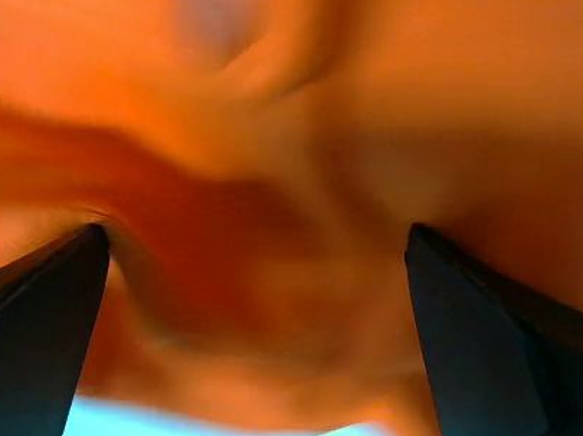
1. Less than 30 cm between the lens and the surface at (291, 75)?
yep
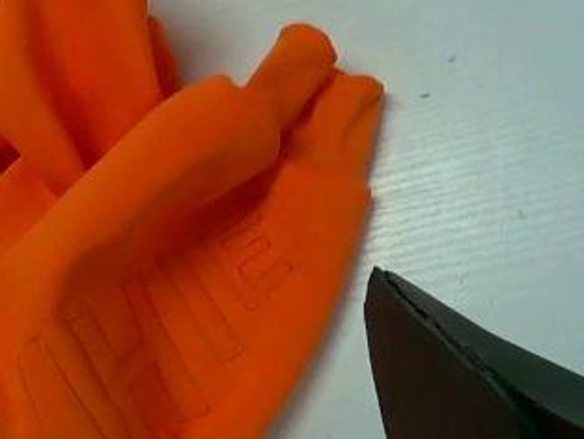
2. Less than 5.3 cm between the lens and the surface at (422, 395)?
nope
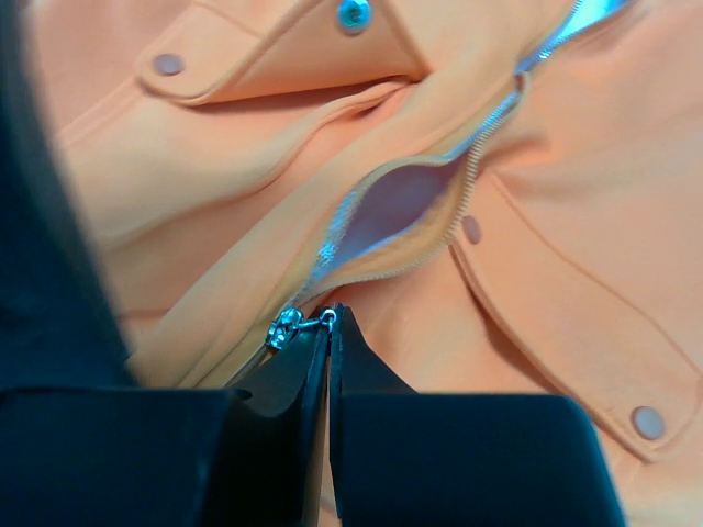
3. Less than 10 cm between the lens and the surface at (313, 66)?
nope
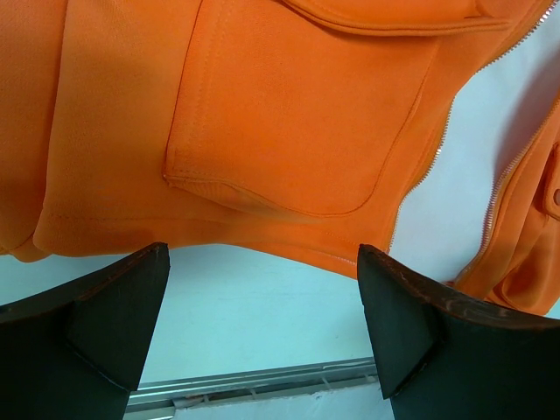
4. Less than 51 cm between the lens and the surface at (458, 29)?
yep
